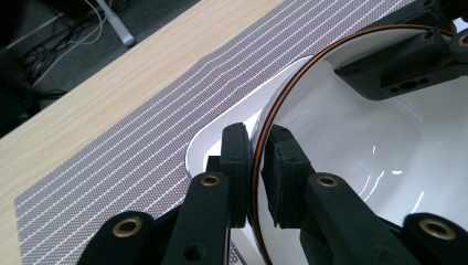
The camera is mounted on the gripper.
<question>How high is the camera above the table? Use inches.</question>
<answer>6.5 inches</answer>
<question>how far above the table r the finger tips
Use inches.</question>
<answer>2.6 inches</answer>
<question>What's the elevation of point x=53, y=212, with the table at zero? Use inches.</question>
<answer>0.0 inches</answer>
